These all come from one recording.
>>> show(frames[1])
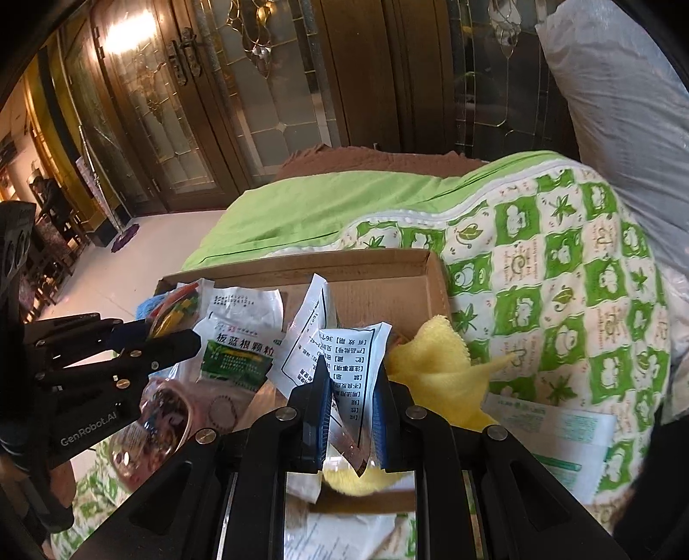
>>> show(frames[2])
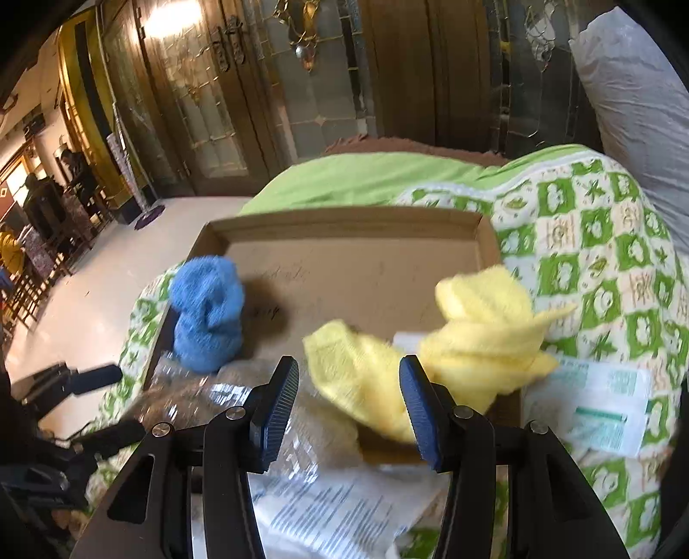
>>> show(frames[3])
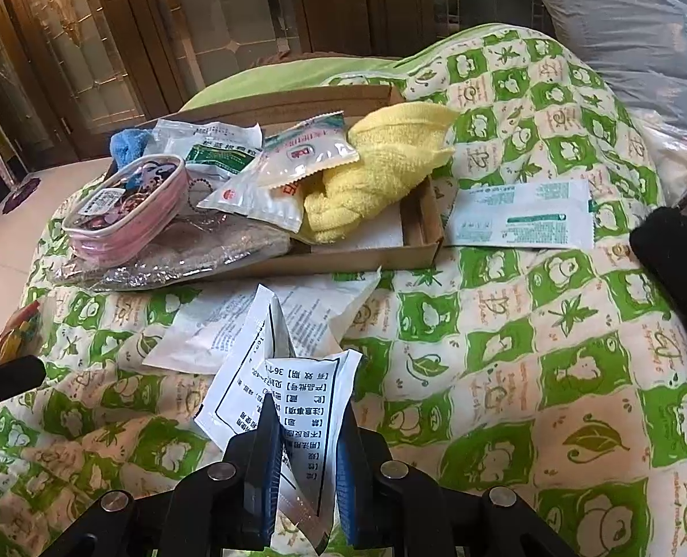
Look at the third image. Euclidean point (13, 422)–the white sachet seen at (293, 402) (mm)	294
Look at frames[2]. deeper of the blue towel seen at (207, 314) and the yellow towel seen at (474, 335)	blue towel
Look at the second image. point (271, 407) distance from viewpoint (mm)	74
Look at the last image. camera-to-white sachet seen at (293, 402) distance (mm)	105
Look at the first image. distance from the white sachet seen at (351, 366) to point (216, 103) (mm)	1301
